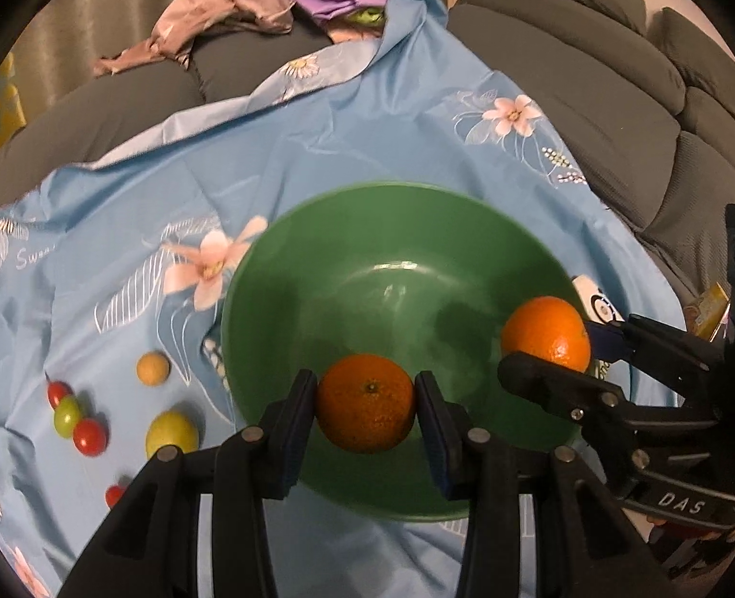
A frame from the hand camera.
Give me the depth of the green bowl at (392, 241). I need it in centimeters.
22.7 centimeters
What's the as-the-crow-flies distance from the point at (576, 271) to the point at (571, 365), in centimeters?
26.4 centimeters
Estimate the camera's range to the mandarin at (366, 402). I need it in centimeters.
9.9 centimeters
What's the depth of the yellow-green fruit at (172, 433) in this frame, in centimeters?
13.7 centimeters
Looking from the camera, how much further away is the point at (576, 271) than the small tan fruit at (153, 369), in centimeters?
12.3 centimeters
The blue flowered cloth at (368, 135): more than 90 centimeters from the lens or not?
no
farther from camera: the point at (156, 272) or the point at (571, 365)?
the point at (156, 272)
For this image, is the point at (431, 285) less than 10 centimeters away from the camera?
no
